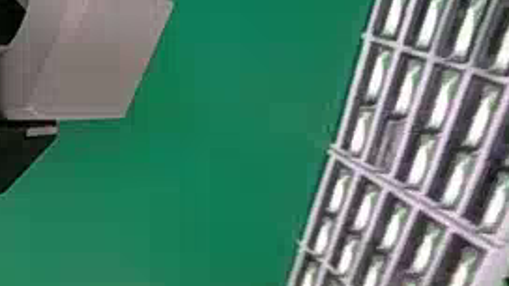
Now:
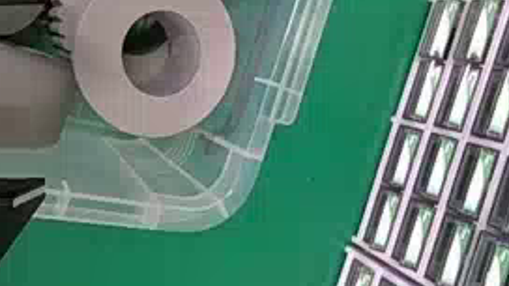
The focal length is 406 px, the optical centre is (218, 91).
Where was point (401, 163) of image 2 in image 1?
out of view
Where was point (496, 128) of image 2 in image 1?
out of view
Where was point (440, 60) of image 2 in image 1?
out of view
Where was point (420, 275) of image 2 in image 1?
out of view
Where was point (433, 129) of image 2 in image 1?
out of view
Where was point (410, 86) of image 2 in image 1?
out of view
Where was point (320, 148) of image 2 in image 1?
out of view
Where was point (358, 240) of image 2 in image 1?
out of view
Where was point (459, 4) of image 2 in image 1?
out of view
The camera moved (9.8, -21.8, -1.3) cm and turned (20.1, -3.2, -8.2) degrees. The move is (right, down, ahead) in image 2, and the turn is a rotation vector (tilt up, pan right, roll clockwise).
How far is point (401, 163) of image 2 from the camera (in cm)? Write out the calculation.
Match in image 1: out of view, so can't triangulate
Depth by eye ≈ 48.4 cm
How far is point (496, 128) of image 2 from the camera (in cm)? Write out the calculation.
Match in image 1: out of view, so can't triangulate
Depth by eye ≈ 40.9 cm
